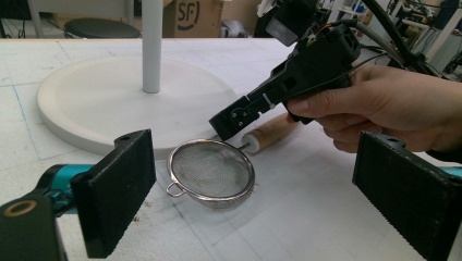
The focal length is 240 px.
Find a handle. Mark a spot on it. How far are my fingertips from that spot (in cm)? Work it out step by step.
Where the fingertips would meet: pixel (251, 146), depth ≈ 11.4 cm
Handle: pixel (270, 133), depth ≈ 24.1 cm
Forward = object depth - fingertip depth = 24.1 - 11.4 = 12.7 cm
Right of the fingertips ≈ 3.1 cm
Down from the fingertips ≈ -0.5 cm
Distance = sqrt(forward^2 + right^2 + down^2) = sqrt(12.7^2 + 3.1^2 + (-0.5)^2) = 13.1 cm
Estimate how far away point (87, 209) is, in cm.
6.1
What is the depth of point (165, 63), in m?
0.341
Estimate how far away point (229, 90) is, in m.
0.317
